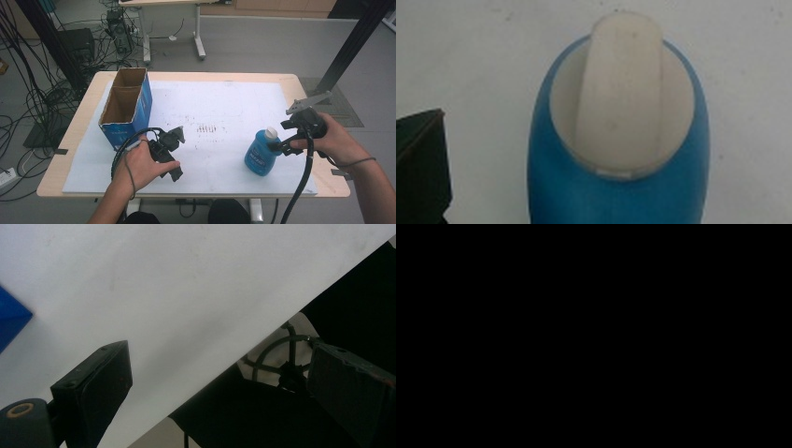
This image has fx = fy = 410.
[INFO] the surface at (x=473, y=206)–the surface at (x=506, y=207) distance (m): 0.024
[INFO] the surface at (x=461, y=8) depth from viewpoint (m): 0.319
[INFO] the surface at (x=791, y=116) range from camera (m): 0.274
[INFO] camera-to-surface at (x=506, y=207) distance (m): 0.277
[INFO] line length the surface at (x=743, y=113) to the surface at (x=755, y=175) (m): 0.042
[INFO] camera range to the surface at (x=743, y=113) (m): 0.277
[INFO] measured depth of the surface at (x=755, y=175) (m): 0.266
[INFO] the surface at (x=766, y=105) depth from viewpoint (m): 0.277
